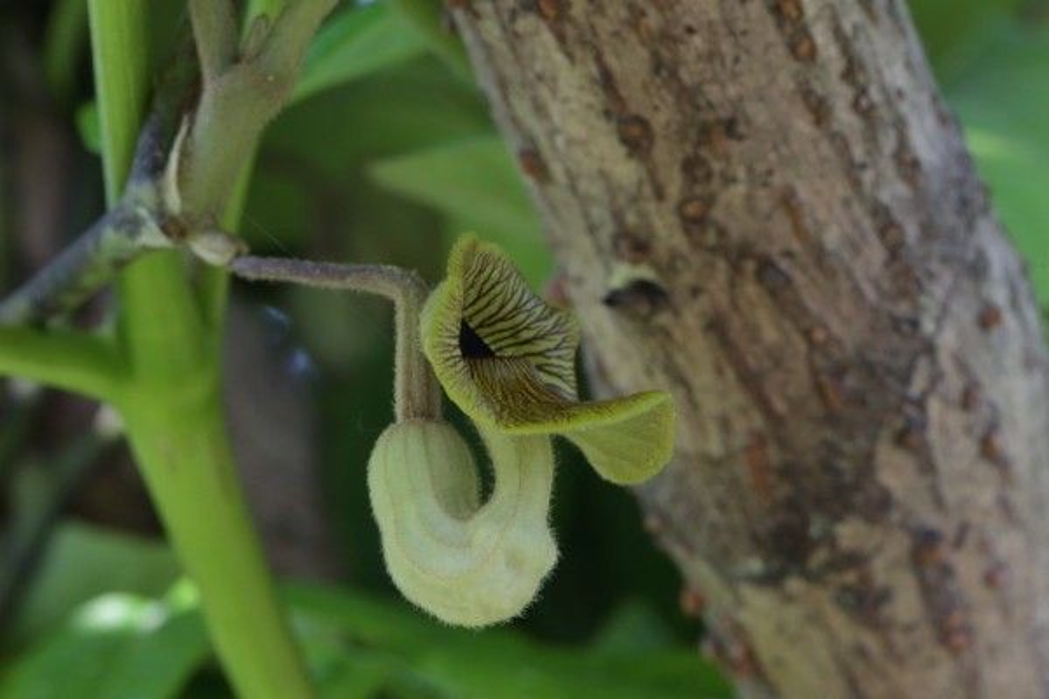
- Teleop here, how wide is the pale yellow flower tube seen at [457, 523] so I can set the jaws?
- 19 millimeters.
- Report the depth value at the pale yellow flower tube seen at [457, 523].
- 247 millimeters.
